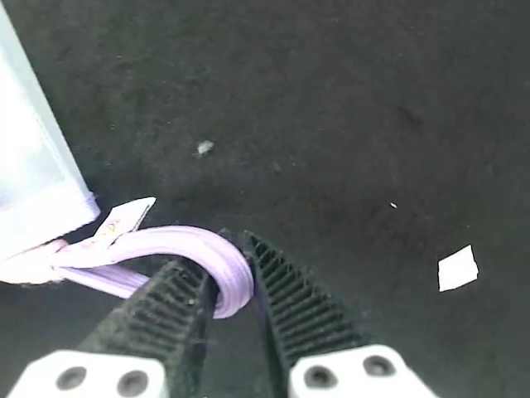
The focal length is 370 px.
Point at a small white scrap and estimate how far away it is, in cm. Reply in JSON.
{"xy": [458, 267], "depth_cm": 22.0}
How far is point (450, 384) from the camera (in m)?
0.240
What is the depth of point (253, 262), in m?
0.115
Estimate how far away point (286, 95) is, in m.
0.185
